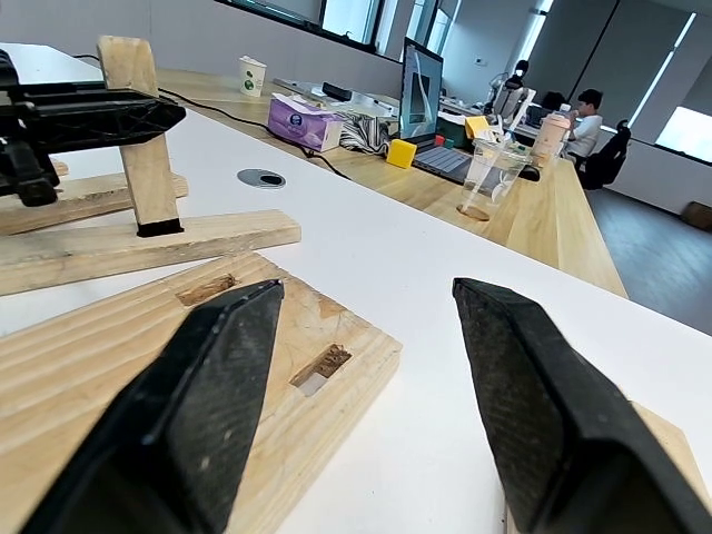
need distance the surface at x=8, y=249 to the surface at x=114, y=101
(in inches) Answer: About 4.6 in.
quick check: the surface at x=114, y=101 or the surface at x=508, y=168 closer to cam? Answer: The surface at x=114, y=101.
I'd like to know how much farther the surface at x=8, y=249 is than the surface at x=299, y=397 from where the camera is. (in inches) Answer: About 2.0 in.
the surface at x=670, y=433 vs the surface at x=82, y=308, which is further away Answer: The surface at x=670, y=433.
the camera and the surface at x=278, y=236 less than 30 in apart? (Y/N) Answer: Y.
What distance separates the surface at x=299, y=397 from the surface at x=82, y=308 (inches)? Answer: About 4.7 in.
